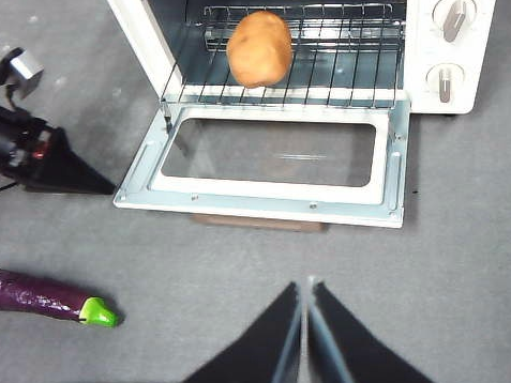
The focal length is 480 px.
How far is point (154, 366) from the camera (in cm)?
43.8
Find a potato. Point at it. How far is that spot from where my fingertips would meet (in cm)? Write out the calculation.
Where the fingertips would meet: pixel (309, 292), depth ≈ 13.4 cm
Potato: pixel (259, 46), depth ≈ 49.8 cm
Forward = object depth − fingertip depth = 49.8 − 13.4 = 36.4 cm
Right of the fingertips ≈ -5.1 cm
Down from the fingertips ≈ -18.4 cm
Straight-line distance = √(forward² + right² + down²) = √(36.4² + (-5.1)² + (-18.4)²) = 41.1 cm
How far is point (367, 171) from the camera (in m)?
0.533
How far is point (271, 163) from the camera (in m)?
0.556
